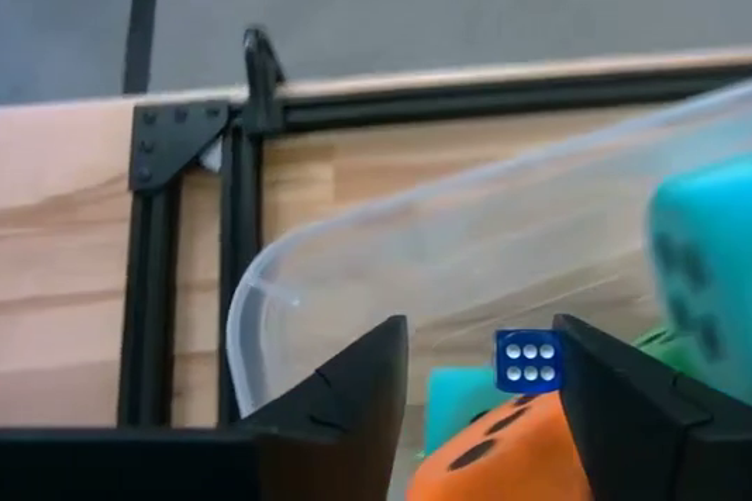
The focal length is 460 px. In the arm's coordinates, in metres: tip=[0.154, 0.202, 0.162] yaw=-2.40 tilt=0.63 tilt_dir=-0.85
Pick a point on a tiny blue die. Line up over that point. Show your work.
Tiny blue die: at (530, 362)
Going straight down, the gripper lands at: (455, 361)
Gap right in the picture ≈ 0.010 m
Gap up in the picture ≈ -0.007 m
Picture right, in the arm's axes = (cos(yaw), sin(yaw)) = (cos(-2.40), sin(-2.40)) = (-0.737, -0.675)
Picture up, in the arm's axes = (-sin(yaw), cos(yaw)) = (0.675, -0.737)
Move = gap right * picture right + gap up * picture up = 0.010 * (-0.737, -0.675) + (-0.007) * (0.675, -0.737) = (-0.012, -0.002) m
New position = tip + move = (0.154, 0.202) + (-0.012, -0.002) = (0.142, 0.200) m
Distance to move = sqrt((-0.012)^2 + (-0.002)^2) = 0.012 m
Lined up before moving (within 0.02 m)? 0.012 < 0.02, so yes
